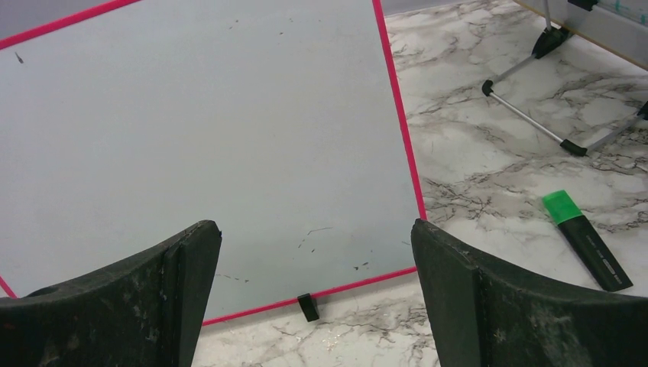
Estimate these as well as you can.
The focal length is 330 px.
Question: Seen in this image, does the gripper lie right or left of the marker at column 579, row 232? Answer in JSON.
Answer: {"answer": "left"}

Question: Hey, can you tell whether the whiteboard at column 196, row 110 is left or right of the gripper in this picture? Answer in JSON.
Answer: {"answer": "left"}

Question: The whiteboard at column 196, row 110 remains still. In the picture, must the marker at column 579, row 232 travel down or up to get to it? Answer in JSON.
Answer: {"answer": "up"}

